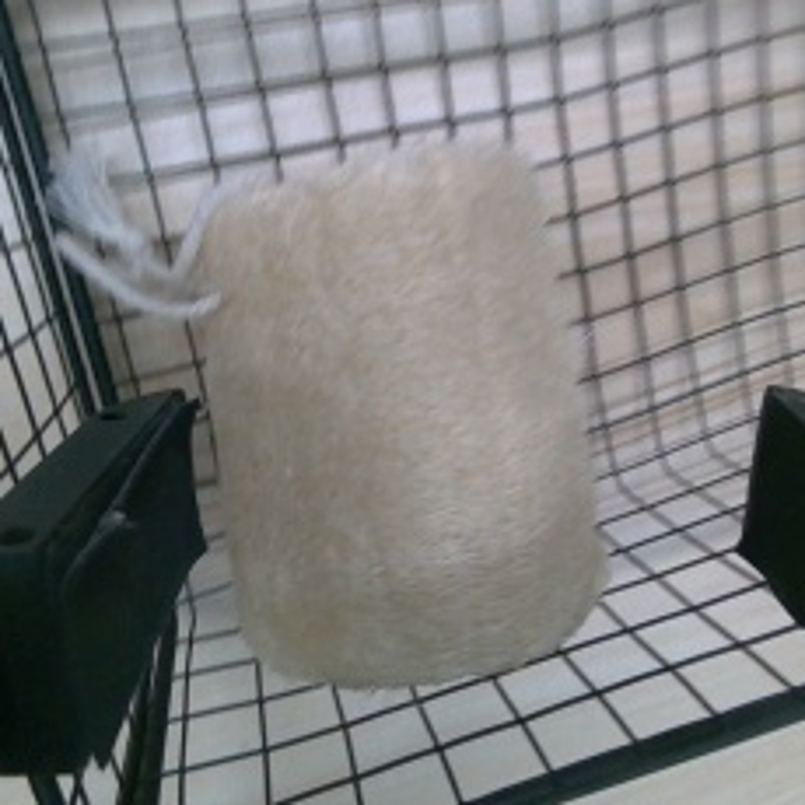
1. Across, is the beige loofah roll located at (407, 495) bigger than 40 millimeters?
Yep.
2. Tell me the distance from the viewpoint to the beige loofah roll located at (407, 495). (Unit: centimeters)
11 centimeters.
